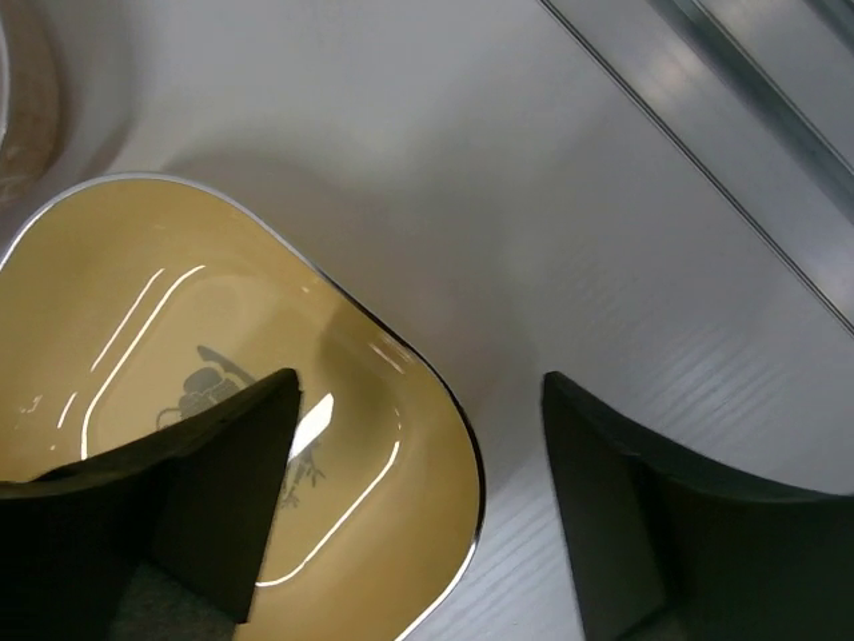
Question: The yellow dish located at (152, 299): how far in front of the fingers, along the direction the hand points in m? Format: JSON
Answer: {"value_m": 0.030}

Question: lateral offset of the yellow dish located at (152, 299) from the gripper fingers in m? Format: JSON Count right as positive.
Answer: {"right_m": -0.087}

